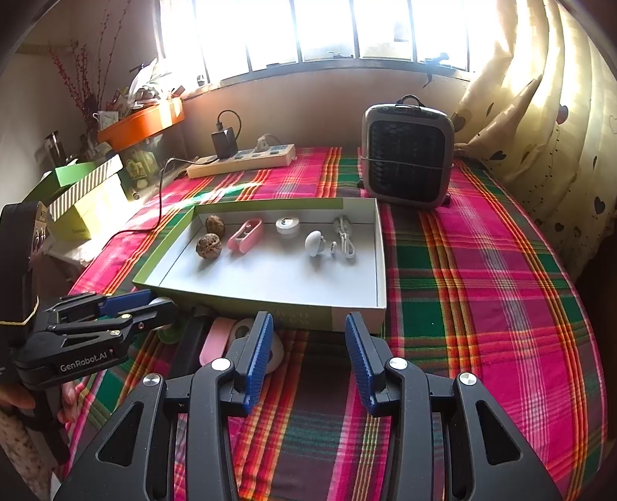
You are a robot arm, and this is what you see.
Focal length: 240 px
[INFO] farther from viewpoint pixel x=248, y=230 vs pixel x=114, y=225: Pixel x=114, y=225.
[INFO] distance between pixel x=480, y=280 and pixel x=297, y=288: 18.5 cm.
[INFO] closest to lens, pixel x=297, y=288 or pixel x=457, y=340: Pixel x=457, y=340.
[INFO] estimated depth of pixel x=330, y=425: 12.6 cm.
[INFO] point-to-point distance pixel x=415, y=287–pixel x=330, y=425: 14.0 cm.
